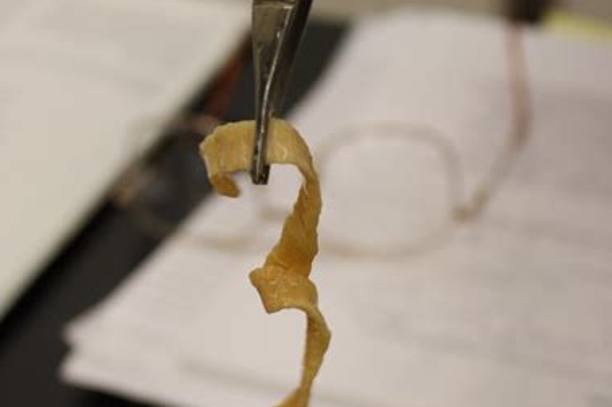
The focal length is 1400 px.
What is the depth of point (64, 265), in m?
0.479
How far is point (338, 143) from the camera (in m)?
0.518
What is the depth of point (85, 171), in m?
0.501
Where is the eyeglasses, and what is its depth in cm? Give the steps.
Position in the image: (353, 174)
Endpoints: (138, 222), (518, 154)
Span in the image = √((518 − 138)² + (222 − 154)²) = 386 px
Real span ≈ 13.7 cm
Distance = focal length × real span ÷ span in the image = 1400 × 13.7 ÷ 386 = 49.7 cm
